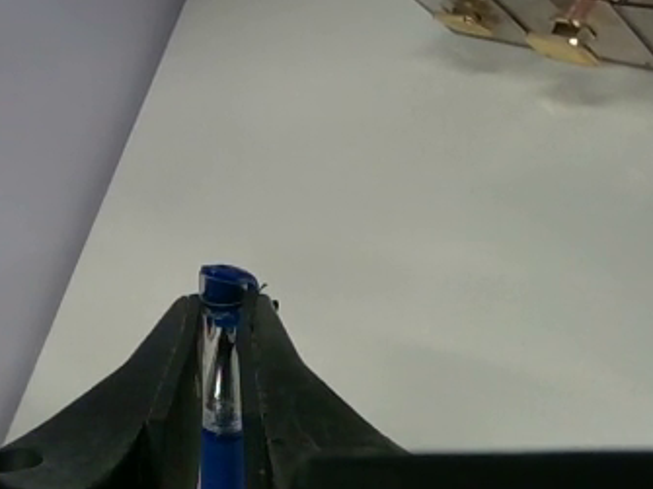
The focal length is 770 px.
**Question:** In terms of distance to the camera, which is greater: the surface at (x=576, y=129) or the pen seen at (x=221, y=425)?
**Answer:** the surface at (x=576, y=129)

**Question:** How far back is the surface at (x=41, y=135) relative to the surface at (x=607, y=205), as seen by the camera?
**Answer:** 14.4 inches

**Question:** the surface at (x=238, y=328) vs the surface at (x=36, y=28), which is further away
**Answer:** the surface at (x=36, y=28)

